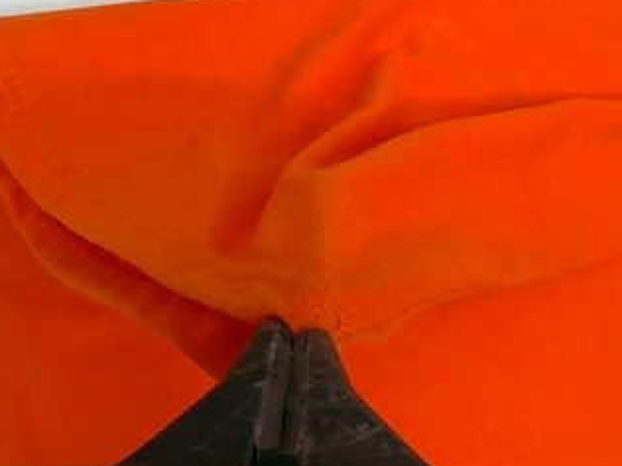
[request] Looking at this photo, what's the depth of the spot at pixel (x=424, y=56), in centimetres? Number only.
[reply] 31.8
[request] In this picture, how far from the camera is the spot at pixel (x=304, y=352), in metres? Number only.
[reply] 0.124
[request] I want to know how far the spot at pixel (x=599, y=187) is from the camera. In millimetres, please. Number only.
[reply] 345
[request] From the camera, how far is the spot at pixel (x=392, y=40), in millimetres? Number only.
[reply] 315
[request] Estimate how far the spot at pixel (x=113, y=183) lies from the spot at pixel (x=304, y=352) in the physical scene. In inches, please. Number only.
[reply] 6.4
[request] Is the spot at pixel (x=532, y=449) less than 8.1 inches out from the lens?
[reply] no
